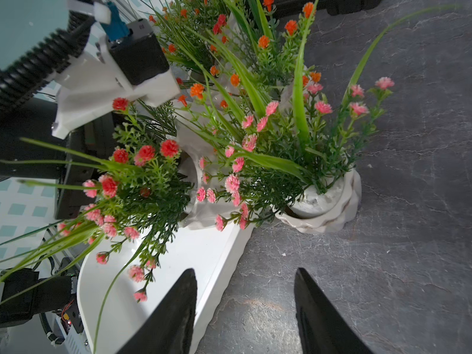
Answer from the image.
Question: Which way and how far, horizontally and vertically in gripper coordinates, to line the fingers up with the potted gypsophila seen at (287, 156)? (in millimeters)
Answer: It's 28 mm right and 35 mm up.

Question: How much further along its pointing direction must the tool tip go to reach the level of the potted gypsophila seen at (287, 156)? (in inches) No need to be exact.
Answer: Approx. 3 in.

